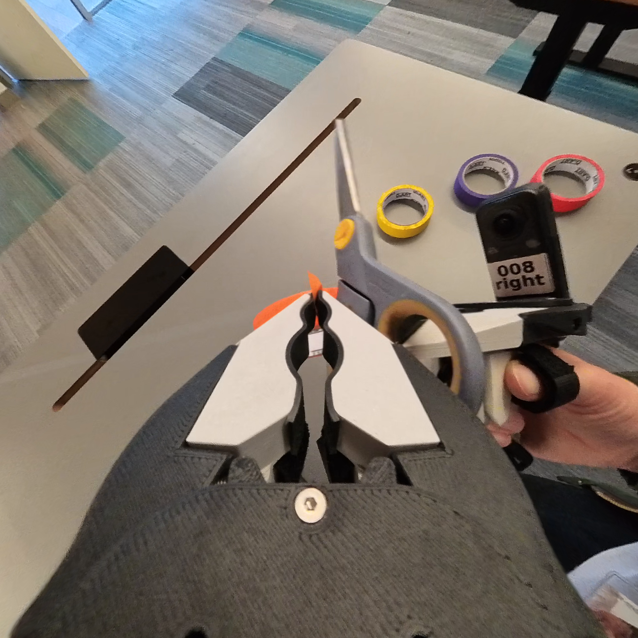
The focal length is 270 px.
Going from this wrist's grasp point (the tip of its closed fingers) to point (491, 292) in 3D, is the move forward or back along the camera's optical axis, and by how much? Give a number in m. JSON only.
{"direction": "forward", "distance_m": 0.276}

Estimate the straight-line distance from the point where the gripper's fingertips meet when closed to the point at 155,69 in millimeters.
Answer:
3106

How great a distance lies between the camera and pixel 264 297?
1.656 ft

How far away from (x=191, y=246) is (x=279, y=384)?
1.917 ft

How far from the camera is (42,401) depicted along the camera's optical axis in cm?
52.5

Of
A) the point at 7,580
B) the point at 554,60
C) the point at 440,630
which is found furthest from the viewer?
the point at 554,60

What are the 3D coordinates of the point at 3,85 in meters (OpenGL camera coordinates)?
(-2.679, 1.982, -2.272)

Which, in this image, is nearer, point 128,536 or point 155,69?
point 128,536

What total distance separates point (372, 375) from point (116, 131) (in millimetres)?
2834

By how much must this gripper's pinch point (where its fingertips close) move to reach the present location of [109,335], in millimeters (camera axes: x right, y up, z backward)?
(-423, -47, -389)

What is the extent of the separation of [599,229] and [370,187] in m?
0.38

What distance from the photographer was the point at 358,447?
0.226 feet

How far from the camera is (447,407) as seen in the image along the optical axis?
0.240 feet

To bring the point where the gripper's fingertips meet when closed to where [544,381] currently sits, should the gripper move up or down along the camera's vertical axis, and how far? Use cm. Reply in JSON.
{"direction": "down", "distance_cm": 4.5}

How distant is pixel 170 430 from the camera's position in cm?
6.8

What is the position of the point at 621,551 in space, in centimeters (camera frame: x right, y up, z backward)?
(34.8, -26.8, -30.8)

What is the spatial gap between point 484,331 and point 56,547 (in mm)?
699

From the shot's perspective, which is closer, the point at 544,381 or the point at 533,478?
the point at 544,381

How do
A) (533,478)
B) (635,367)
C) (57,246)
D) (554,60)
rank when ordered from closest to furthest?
(533,478) < (554,60) < (635,367) < (57,246)

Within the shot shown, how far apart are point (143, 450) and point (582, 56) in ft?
7.76

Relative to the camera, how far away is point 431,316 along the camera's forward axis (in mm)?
103

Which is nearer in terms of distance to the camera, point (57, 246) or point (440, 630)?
point (440, 630)

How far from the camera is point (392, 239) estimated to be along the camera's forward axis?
0.49 m

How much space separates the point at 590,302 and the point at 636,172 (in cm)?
25.5

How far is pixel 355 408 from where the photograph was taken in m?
0.07

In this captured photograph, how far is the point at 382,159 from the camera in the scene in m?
0.55

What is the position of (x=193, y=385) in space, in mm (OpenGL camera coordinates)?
(-38, -20, -80)
